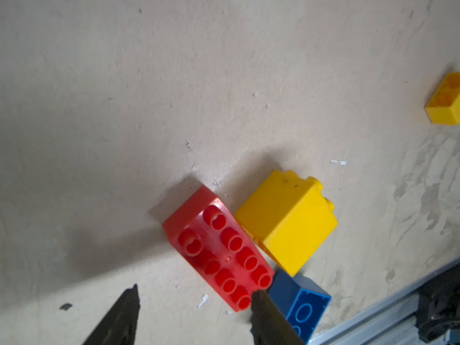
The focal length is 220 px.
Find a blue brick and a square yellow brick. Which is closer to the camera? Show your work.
Blue brick: at (302, 304), depth ~ 14.1 cm
Square yellow brick: at (285, 221), depth ~ 10.7 cm
Comparison: 10.7 < 14.1
Closer: square yellow brick
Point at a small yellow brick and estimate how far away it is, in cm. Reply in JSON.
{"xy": [454, 97], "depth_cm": 15.7}
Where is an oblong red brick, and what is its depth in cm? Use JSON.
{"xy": [219, 256], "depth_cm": 11.4}
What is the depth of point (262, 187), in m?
0.133
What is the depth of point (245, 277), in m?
0.121
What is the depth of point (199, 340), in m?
0.147
